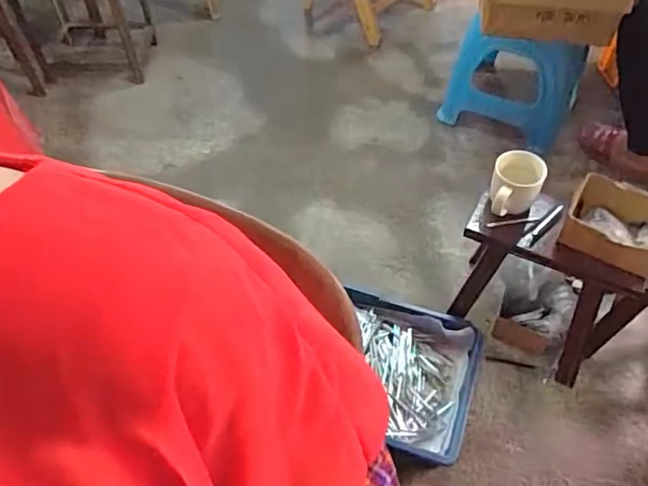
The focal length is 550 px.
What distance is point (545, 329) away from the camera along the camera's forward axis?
3.425ft

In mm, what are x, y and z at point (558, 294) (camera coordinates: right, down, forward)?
(451, 99, 1058)

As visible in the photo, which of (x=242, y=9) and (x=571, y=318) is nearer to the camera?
(x=571, y=318)

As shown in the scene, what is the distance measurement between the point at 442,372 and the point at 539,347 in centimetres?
19.2

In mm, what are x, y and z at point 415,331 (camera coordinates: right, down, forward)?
(179, 173, 1077)

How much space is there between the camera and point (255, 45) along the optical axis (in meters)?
1.823

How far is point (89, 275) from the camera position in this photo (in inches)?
6.04

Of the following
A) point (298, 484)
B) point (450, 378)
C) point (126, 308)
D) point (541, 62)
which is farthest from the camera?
point (541, 62)

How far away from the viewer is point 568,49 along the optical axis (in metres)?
1.313

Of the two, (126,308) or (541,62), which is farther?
(541,62)

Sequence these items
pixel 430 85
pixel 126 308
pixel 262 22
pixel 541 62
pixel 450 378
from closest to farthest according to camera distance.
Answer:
pixel 126 308
pixel 450 378
pixel 541 62
pixel 430 85
pixel 262 22

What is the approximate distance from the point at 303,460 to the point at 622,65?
4.278ft

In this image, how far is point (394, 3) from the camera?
1.797m

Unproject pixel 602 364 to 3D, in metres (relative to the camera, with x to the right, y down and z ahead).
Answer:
(0.535, 0.233, 1.051)

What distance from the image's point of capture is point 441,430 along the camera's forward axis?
971mm

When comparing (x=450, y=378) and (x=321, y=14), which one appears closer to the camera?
(x=450, y=378)

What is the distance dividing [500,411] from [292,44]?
1.273 meters

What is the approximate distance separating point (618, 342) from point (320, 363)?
3.306ft

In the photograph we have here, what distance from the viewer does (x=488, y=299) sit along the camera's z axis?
3.769 feet

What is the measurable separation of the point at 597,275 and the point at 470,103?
736 millimetres

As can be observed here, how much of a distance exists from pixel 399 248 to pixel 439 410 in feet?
1.304

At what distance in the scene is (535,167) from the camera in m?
0.894

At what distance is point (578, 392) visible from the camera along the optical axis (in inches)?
40.29
